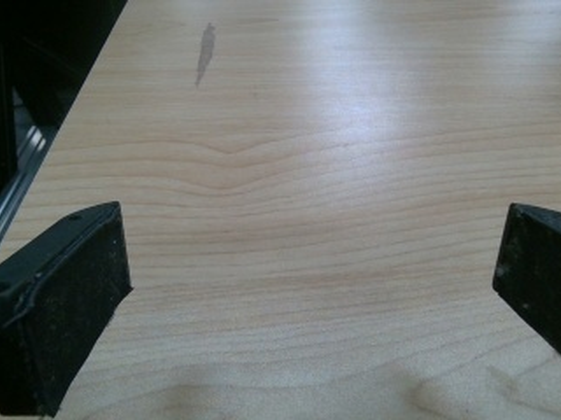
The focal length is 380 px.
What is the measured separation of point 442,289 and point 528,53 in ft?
0.670

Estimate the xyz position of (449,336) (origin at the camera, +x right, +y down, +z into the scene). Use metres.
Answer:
(0.056, 0.042, 0.127)

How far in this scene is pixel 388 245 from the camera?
15.2cm

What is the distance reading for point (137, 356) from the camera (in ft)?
0.409

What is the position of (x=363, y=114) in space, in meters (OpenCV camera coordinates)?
(0.045, -0.052, 0.210)

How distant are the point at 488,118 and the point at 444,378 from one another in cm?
14.7

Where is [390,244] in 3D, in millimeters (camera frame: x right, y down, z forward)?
(44, 14, 153)

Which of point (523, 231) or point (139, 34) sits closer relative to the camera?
point (523, 231)

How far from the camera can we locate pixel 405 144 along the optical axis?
193mm

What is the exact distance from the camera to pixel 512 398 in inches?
4.50

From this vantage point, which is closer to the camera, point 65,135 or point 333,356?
point 333,356

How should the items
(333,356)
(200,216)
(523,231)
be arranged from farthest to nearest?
(200,216)
(333,356)
(523,231)

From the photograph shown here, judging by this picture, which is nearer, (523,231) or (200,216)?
(523,231)

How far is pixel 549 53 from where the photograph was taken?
0.253 m

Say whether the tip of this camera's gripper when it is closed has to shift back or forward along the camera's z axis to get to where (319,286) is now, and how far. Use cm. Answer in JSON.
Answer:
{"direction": "forward", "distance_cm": 2.9}

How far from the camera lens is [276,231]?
157 millimetres

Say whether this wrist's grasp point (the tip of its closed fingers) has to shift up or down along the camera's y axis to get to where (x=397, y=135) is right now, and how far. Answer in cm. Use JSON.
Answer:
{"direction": "up", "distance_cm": 4.0}

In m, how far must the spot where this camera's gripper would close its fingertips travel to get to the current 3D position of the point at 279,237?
0.045

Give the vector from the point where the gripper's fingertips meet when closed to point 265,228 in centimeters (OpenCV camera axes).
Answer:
(-1.4, 0.6, 4.7)

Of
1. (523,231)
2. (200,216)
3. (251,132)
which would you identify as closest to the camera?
(523,231)

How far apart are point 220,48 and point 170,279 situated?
0.184 m

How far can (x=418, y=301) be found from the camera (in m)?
0.136

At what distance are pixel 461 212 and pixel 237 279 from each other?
0.323 feet

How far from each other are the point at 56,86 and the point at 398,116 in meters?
1.211

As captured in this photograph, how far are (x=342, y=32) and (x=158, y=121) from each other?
0.155m

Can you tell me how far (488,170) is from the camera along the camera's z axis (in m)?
0.179

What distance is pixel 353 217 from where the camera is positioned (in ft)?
0.531
